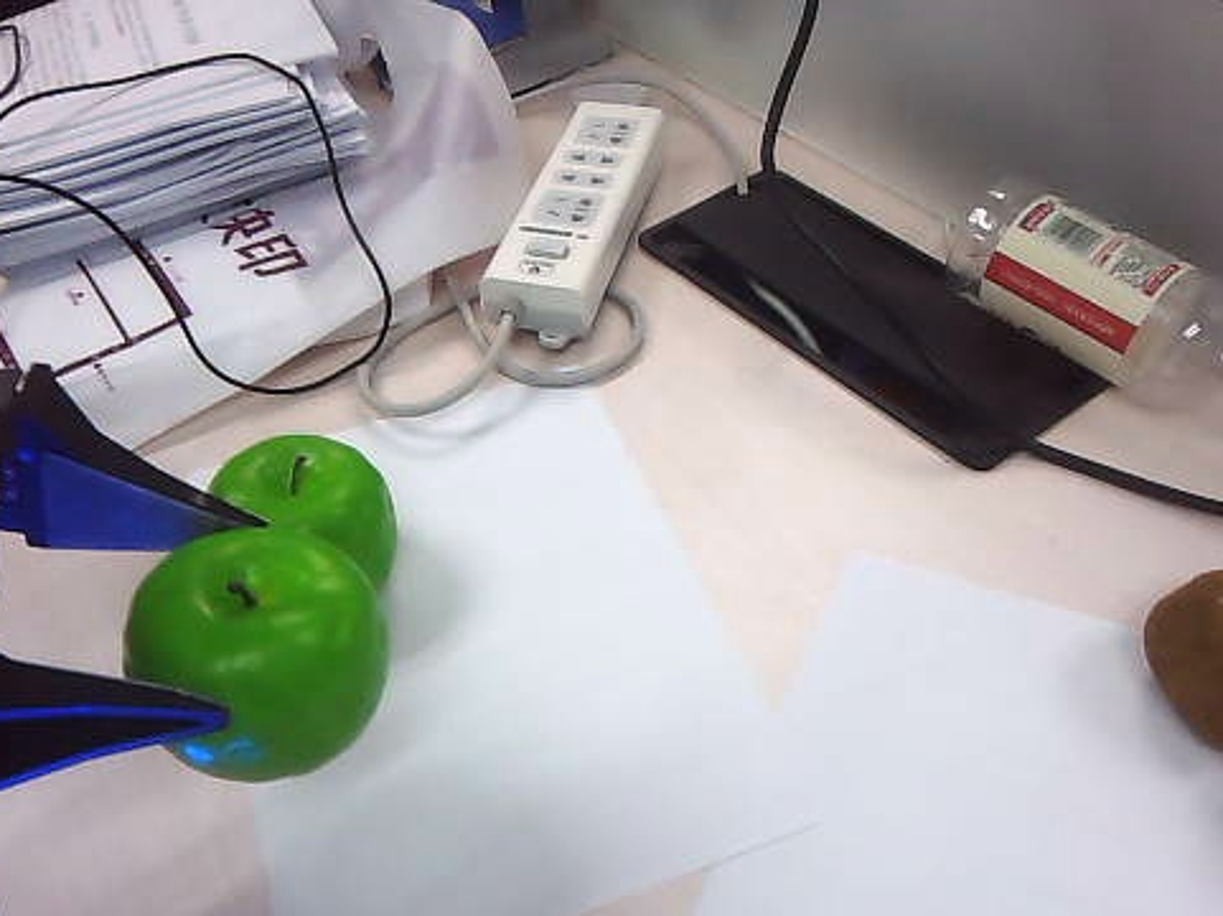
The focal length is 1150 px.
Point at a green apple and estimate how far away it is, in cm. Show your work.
Pixel: (255, 622)
Edge pixels: (197, 540), (325, 760)
Apparent size = √((325 - 197)² + (760 - 540)²) = 255 px
Actual size ≈ 8.0 cm
Depth = focal length × actual size / apparent size = 1150 × 8.0 / 255 = 36.1 cm
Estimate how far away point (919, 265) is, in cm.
65.0
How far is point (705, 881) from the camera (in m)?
0.434
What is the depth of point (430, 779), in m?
0.468
